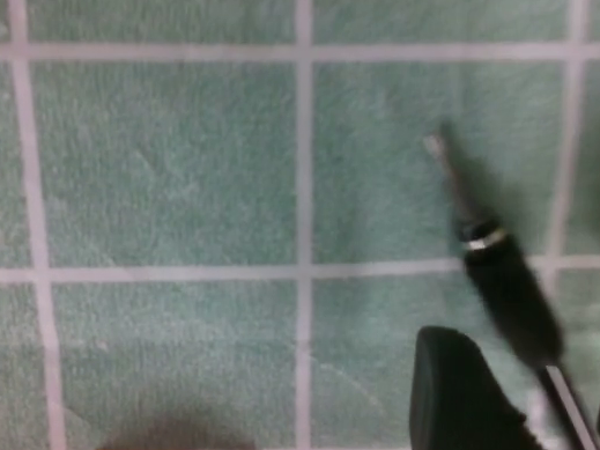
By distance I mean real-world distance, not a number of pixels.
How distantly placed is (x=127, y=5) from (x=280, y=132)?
0.04 meters

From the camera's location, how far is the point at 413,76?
0.13 meters

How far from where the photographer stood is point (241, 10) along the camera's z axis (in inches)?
4.95

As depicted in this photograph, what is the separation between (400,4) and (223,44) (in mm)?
32

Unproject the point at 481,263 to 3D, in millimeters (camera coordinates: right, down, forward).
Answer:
(34, 7, 133)

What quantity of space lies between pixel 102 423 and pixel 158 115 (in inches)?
2.47

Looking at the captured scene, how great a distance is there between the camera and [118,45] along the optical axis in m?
0.12

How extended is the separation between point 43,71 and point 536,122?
90 millimetres

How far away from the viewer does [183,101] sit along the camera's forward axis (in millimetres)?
128

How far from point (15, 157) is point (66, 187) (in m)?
0.01

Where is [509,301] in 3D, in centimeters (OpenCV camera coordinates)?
(3.9, 1.4, 13.3)

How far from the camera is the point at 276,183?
13.1 cm

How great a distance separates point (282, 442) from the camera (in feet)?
0.47

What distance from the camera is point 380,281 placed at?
13.7cm

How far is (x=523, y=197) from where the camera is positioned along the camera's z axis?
13.5cm

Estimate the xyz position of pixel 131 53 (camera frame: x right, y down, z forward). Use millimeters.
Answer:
(-30, -31, 126)

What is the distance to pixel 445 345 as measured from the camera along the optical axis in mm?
105
